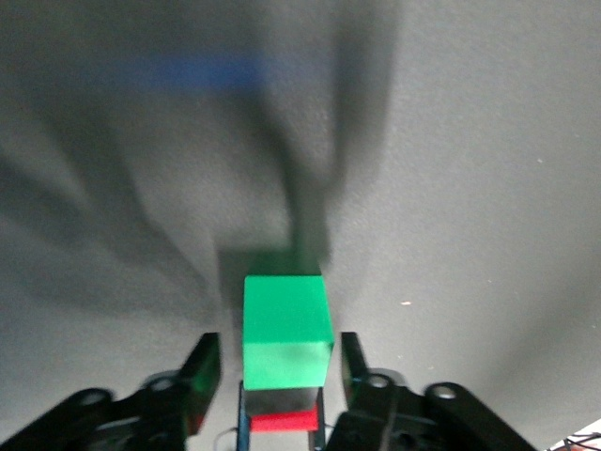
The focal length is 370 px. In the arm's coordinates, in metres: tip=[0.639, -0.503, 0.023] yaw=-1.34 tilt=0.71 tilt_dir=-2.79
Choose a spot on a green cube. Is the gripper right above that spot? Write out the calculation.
Green cube: at (286, 323)
Spot straight below the gripper: (280, 367)
Gap right in the image ≈ 0.005 m
Gap up in the image ≈ 0.037 m
Image right, in the arm's axes = (cos(yaw), sin(yaw)) = (cos(-1.34), sin(-1.34)) = (0.229, -0.973)
Image up, in the arm's axes = (-sin(yaw), cos(yaw)) = (0.973, 0.229)
Move = gap right × image right + gap up × image up = 0.005 × (0.229, -0.973) + 0.037 × (0.973, 0.229) = (0.037, 0.004) m
Target = tip + move = (0.639, -0.503) + (0.037, 0.004) = (0.676, -0.499) m
Length of the move = √(0.037² + 0.004²) = 0.037 m
Lined up (within 0.02 m)? 0.037 ≥ 0.02, so no
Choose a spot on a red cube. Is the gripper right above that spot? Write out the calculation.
Red cube: at (282, 424)
Spot straight below the gripper: (280, 367)
Gap right in the image ≈ -0.002 m
Gap up in the image ≈ -0.027 m
Image right, in the arm's axes = (cos(yaw), sin(yaw)) = (cos(-1.34), sin(-1.34)) = (0.229, -0.973)
Image up, in the arm's axes = (-sin(yaw), cos(yaw)) = (0.973, 0.229)
Move = gap right × image right + gap up × image up = -0.002 × (0.229, -0.973) + (-0.027) × (0.973, 0.229) = (-0.027, -0.004) m
Target = tip + move = (0.639, -0.503) + (-0.027, -0.004) = (0.612, -0.507) m
Length of the move = √((-0.027)² + (-0.004)²) = 0.027 m
Lined up (within 0.02 m)? 0.027 ≥ 0.02, so no
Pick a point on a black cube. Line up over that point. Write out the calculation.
Black cube: at (282, 402)
Spot straight below the gripper: (280, 367)
Gap right in the image ≈ -0.001 m
Gap up in the image ≈ -0.013 m
Image right, in the arm's axes = (cos(yaw), sin(yaw)) = (cos(-1.34), sin(-1.34)) = (0.229, -0.973)
Image up, in the arm's axes = (-sin(yaw), cos(yaw)) = (0.973, 0.229)
Move = gap right × image right + gap up × image up = -0.001 × (0.229, -0.973) + (-0.013) × (0.973, 0.229) = (-0.013, -0.002) m
Target = tip + move = (0.639, -0.503) + (-0.013, -0.002) = (0.626, -0.505) m
Length of the move = √((-0.013)² + (-0.002)²) = 0.013 m
Lined up already (within 0.02 m)? 0.013 < 0.02, so yes
